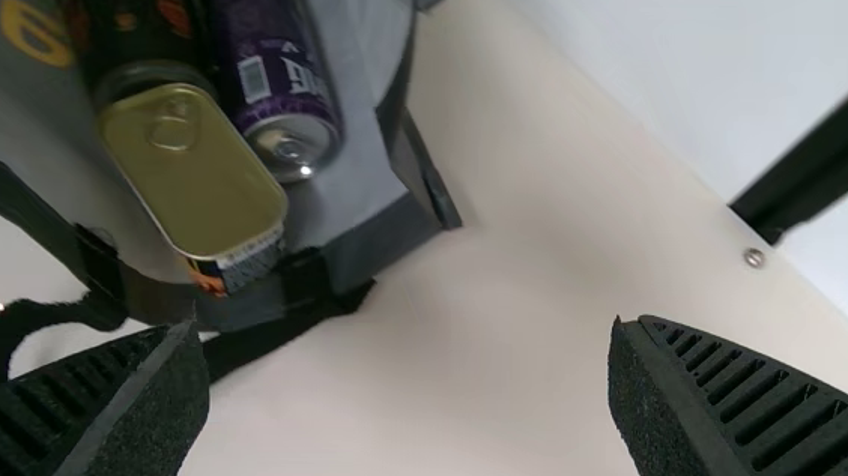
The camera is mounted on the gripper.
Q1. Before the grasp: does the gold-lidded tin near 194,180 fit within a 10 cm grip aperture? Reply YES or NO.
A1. YES.

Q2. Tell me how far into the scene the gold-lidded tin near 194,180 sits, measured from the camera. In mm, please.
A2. It's 277 mm away.

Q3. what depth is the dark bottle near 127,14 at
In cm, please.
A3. Somewhere near 29.0 cm.

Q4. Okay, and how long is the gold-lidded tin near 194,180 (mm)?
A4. About 103 mm.

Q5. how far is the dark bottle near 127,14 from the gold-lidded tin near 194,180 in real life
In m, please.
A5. Best guess: 0.096 m.

